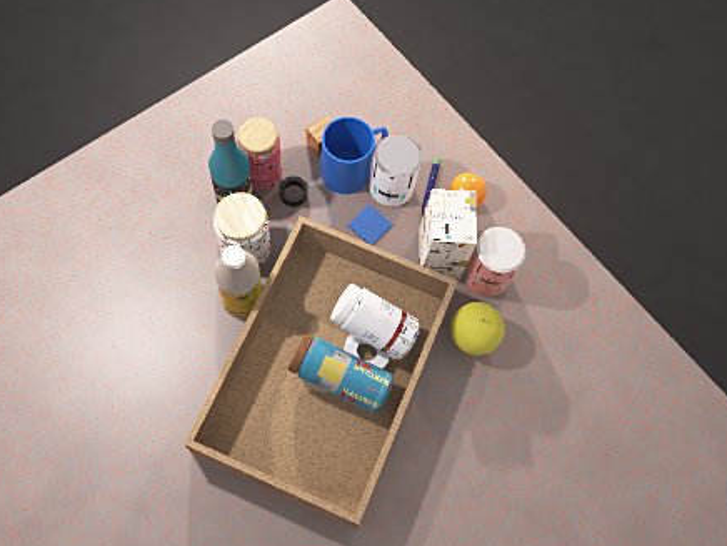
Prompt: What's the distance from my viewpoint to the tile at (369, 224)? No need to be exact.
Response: 50 inches

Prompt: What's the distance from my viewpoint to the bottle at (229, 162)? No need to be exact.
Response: 44 inches

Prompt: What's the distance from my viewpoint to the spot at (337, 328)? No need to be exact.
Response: 48 inches

